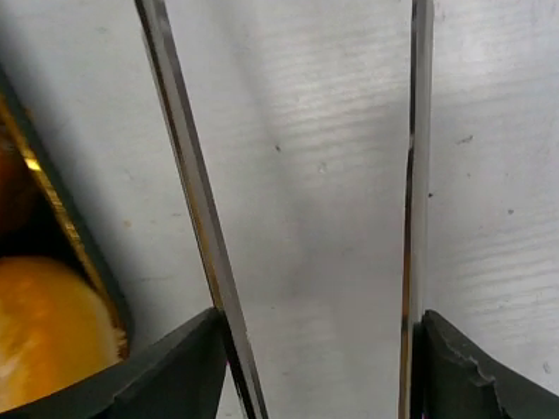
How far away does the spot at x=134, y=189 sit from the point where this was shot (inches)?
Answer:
The depth is 7.9 inches.
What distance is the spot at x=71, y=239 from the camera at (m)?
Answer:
Depth: 0.183 meters.
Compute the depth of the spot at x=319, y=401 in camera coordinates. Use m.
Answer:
The depth is 0.199 meters.
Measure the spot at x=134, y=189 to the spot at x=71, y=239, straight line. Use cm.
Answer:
The distance is about 2.9 centimeters.
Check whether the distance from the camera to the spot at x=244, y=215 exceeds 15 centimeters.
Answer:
yes
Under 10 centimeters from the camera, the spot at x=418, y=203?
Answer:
no
